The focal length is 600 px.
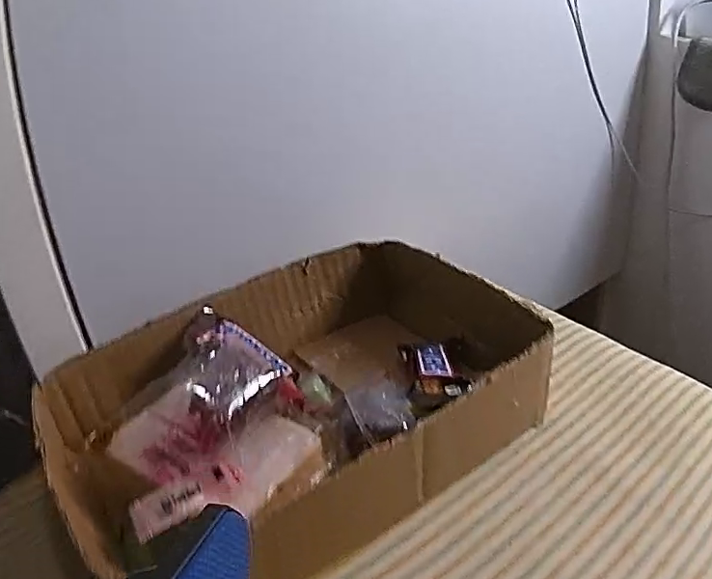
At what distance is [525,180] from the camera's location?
54.0cm

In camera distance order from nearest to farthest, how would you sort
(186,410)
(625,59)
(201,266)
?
(186,410), (201,266), (625,59)

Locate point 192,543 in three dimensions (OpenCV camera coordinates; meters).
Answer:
(-0.029, 0.041, 0.090)

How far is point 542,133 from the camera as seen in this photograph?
0.53m

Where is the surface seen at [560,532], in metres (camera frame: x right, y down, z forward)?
(0.093, 0.114, 0.249)

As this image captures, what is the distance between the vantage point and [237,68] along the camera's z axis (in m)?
0.34

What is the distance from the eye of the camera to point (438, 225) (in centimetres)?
49.3

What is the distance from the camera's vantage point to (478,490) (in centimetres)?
27.7

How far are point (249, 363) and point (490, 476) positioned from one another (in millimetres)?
133

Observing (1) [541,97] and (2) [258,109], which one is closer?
(2) [258,109]

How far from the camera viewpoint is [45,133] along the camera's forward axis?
279 millimetres

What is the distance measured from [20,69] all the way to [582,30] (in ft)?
1.58

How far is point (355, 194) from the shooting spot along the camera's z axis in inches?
16.90

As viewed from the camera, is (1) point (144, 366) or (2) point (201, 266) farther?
(2) point (201, 266)

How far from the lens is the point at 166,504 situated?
23.0 centimetres

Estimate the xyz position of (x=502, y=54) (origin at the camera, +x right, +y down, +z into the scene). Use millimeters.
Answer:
(114, -200, 461)

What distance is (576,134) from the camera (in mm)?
561

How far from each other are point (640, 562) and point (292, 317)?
25.3 centimetres

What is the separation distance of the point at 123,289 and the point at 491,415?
0.739 ft

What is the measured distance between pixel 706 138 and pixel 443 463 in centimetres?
51.1

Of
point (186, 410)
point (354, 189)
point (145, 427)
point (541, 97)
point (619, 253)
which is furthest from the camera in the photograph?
point (619, 253)

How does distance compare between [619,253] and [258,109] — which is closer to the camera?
[258,109]

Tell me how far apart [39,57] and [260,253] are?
196mm
